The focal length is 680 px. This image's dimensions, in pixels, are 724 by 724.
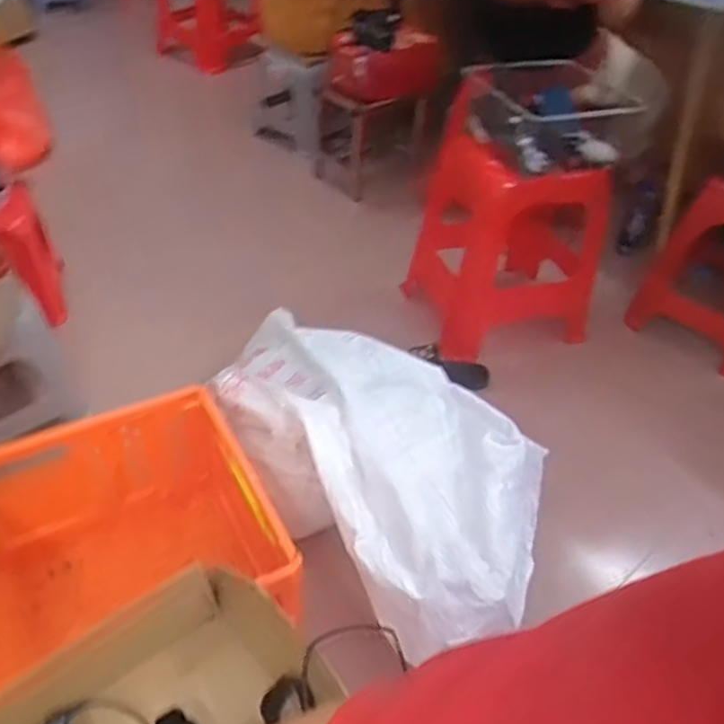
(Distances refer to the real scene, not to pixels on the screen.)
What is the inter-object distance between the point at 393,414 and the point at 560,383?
785mm

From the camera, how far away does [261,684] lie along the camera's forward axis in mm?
747

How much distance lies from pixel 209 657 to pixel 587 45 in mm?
1805

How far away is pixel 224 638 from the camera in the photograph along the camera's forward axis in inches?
29.69

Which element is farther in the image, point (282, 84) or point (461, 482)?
point (282, 84)

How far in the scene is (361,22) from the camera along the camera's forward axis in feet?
7.13

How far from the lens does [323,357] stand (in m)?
1.32

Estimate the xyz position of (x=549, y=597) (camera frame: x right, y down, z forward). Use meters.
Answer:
(0.426, 0.536, 1.535)

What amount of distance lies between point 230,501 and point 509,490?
51.8 cm

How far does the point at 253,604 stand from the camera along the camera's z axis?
30.26 inches

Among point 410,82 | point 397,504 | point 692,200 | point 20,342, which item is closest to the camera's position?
point 397,504

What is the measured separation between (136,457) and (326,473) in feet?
1.18

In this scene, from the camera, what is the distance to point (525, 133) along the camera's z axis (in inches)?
57.19

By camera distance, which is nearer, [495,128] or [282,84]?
[495,128]

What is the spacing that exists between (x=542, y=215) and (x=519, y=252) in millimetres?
251

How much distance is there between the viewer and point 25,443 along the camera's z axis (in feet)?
3.54

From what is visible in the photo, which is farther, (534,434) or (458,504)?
(534,434)

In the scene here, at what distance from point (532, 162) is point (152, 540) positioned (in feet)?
3.53

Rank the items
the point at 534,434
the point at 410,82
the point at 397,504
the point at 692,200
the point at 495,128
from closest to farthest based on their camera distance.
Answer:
1. the point at 397,504
2. the point at 495,128
3. the point at 534,434
4. the point at 692,200
5. the point at 410,82

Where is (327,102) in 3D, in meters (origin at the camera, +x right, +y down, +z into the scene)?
(-0.111, -0.832, 2.217)

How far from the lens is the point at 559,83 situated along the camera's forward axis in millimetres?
1661

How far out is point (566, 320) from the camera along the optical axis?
1.93 m

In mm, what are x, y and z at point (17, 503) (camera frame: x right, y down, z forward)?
(-573, 236, 1142)
